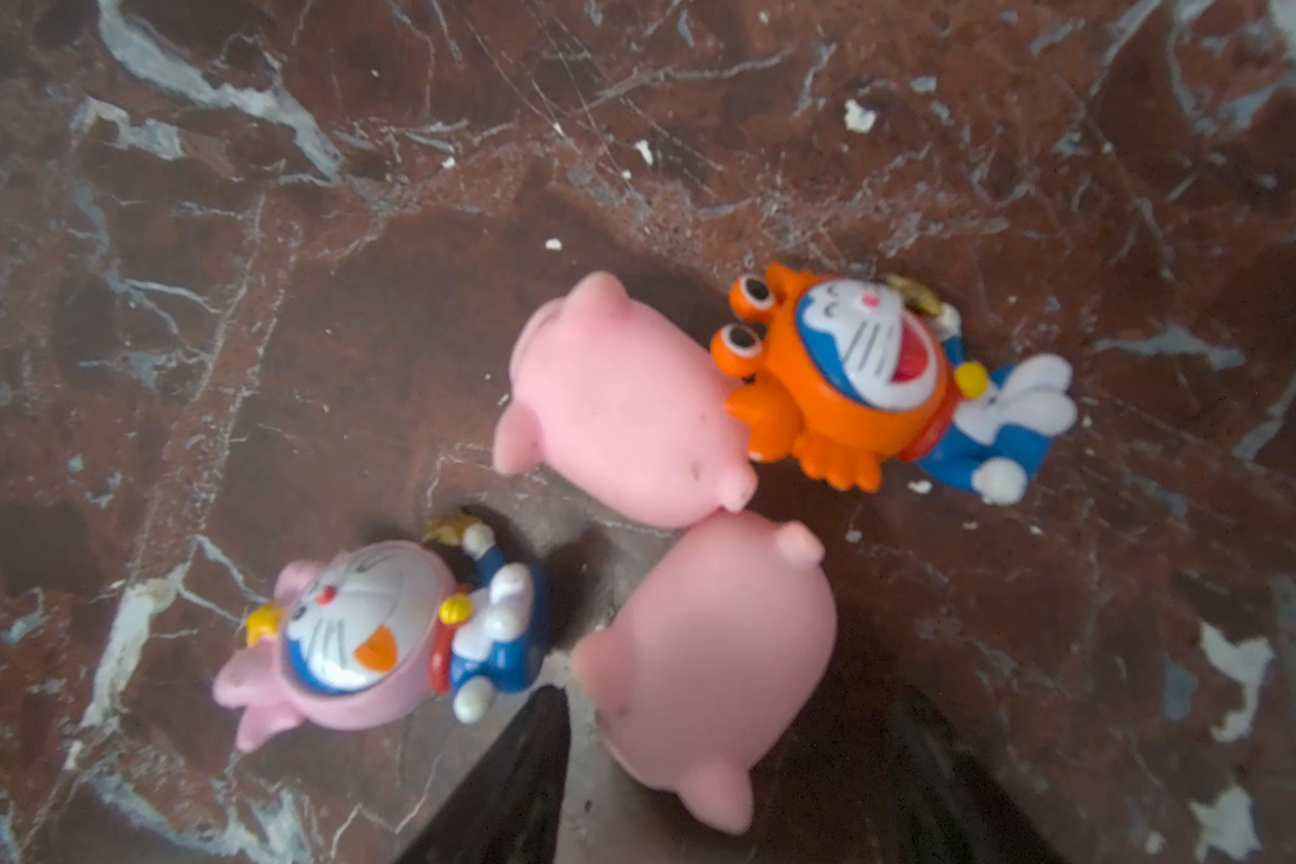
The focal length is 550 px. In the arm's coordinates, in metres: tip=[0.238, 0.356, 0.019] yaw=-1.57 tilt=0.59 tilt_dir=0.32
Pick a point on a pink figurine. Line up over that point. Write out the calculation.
Pink figurine: pixel (700, 674)
Going straight down, the gripper lands at: (714, 712)
Gap right in the picture ≈ 0.001 m
Gap up in the picture ≈ 0.010 m
Picture right, in the arm's axes = (cos(yaw), sin(yaw)) = (cos(-1.57), sin(-1.57)) = (0.001, -1.000)
Picture up, in the arm's axes = (-sin(yaw), cos(yaw)) = (1.000, 0.001)
Move = gap right × picture right + gap up × picture up = 0.001 × (0.001, -1.000) + 0.010 × (1.000, 0.001) = (0.010, -0.001) m
New position = tip + move = (0.238, 0.356) + (0.010, -0.001) = (0.248, 0.355) m
Distance to move = √(0.010² + (-0.001)²) = 0.010 m
Already lined up (within 0.02 m)? 0.010 < 0.02, so yes
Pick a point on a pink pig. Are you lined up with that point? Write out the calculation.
Pink pig: pixel (618, 416)
Going straight down, the gripper lands at: (714, 712)
Gap right in the picture ≈ -0.011 m
Gap up in the picture ≈ 0.047 m
Picture right, in the arm's axes = (cos(yaw), sin(yaw)) = (cos(-1.57), sin(-1.57)) = (0.001, -1.000)
Picture up, in the arm's axes = (-sin(yaw), cos(yaw)) = (1.000, 0.001)
Move = gap right × picture right + gap up × picture up = -0.011 × (0.001, -1.000) + 0.047 × (1.000, 0.001) = (0.047, 0.011) m
New position = tip + move = (0.238, 0.356) + (0.047, 0.011) = (0.285, 0.367) m
Distance to move = √(0.047² + 0.011²) = 0.048 m
Lined up (within 0.02 m)? 0.048 ≥ 0.02, so no
